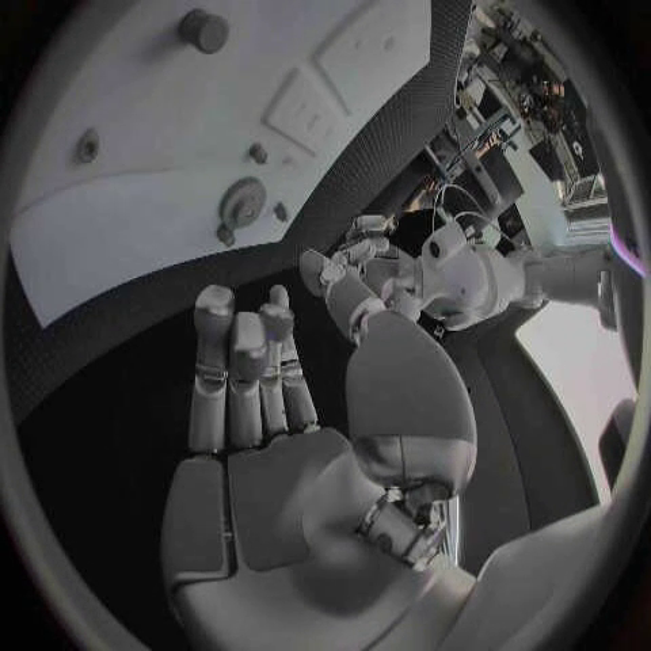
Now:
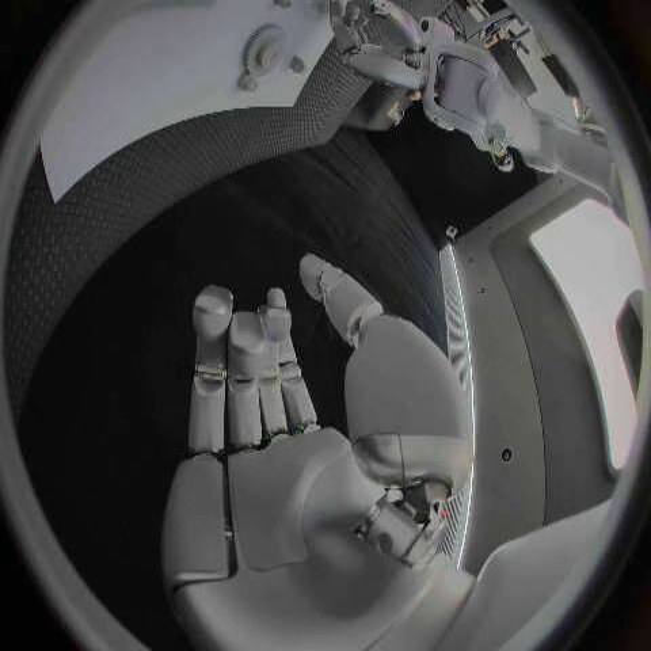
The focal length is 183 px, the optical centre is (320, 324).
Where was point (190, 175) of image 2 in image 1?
[171, 305]
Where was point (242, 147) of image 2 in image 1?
[225, 277]
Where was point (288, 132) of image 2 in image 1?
[276, 258]
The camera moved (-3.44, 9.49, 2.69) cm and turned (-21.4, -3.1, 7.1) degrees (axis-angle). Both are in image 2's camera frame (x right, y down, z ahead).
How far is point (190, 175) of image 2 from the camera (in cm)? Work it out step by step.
In image 1: (171, 305)
Lens distortion: too large to triangulate
Estimated depth: about 19.3 cm
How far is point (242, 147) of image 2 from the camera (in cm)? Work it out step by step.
In image 1: (225, 277)
Lens distortion: too large to triangulate
Estimated depth: about 25.0 cm
